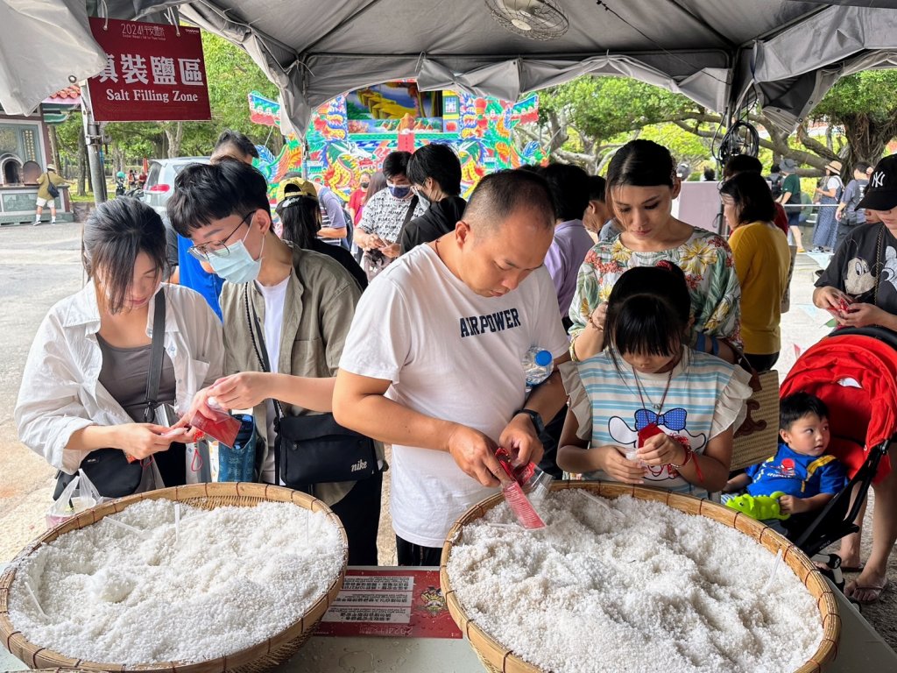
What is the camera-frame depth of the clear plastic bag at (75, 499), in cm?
152.5
